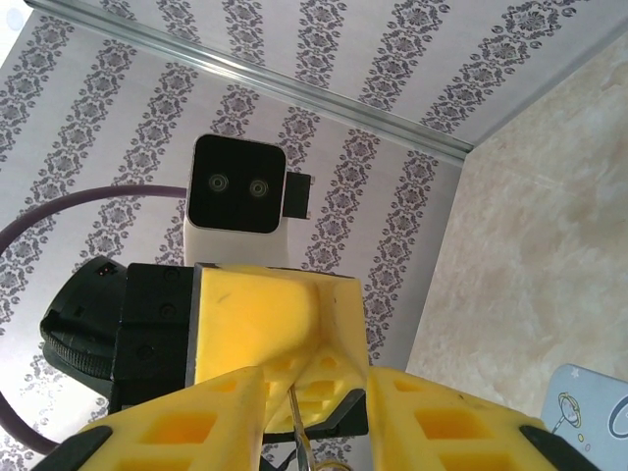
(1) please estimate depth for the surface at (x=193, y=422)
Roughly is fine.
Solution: 7 cm.
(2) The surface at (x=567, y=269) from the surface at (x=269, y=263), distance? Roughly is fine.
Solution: 33 cm.
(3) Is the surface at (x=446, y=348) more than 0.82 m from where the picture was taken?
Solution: No.
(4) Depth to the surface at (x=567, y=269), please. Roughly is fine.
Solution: 37 cm.
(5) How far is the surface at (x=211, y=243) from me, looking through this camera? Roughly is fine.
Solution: 17 cm.
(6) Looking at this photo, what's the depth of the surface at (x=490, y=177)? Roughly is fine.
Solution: 62 cm.
